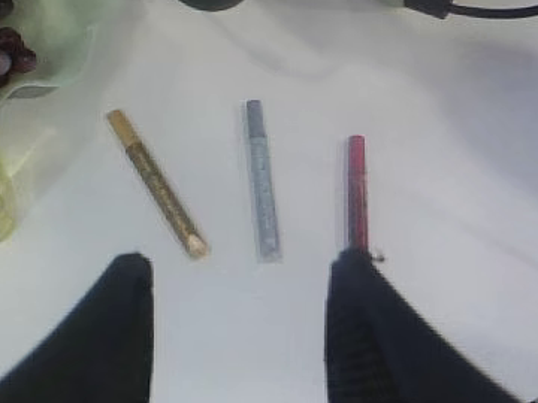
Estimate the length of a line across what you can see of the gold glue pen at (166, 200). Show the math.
Actual size ≈ 13.0 cm
Edge pixels: (112, 112), (201, 256)
Apparent size = √((201 - 112)² + (256 - 112)²) = 169 px
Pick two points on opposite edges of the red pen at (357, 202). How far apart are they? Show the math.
Actual size ≈ 8.9 cm
Edge pixels: (357, 136), (357, 248)
Apparent size = 248 - 136 = 112 px
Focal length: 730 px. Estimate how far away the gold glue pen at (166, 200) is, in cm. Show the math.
Depth = focal length · actual size / apparent size = 730 · 13.0 / 169 = 56.2 cm
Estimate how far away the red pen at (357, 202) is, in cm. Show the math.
Depth = focal length · actual size / apparent size = 730 · 8.9 / 112 = 58.0 cm
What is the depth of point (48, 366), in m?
0.084
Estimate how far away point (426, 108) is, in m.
0.611
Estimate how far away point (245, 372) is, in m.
0.493
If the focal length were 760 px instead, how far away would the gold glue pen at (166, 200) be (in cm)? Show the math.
Depth = focal length · actual size / apparent size = 760 · 13.0 / 169 = 58.5 cm
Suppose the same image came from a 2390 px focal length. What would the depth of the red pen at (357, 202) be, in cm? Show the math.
Depth = focal length · actual size / apparent size = 2390 · 8.9 / 112 = 189.9 cm
